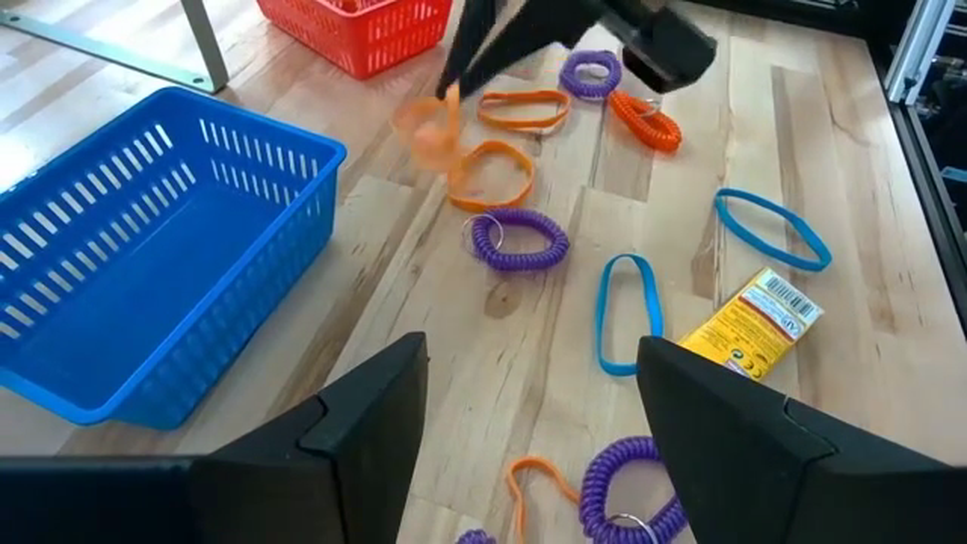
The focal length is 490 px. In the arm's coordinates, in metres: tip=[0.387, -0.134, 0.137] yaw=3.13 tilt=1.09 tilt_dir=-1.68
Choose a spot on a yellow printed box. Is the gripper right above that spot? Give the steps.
Yellow printed box: pixel (751, 321)
Spot straight below the gripper: (463, 516)
Gap right in the image ≈ 0.141 m
Gap up in the image ≈ 0.089 m
Image right, in the arm's axes = (cos(yaw), sin(yaw)) = (cos(3.13), sin(3.13)) = (-1.000, 0.012)
Image up, in the arm's axes = (-sin(yaw), cos(yaw)) = (-0.012, -1.000)
Move = gap right × image right + gap up × image up = 0.141 × (-1.000, 0.012) + 0.089 × (-0.012, -1.000) = (-0.142, -0.087) m
New position = tip + move = (0.387, -0.134) + (-0.142, -0.087) = (0.245, -0.221) m
Length of the move = √((-0.142)² + (-0.087)²) = 0.167 m
Lined up (within 0.02 m)? 0.167 ≥ 0.02, so no
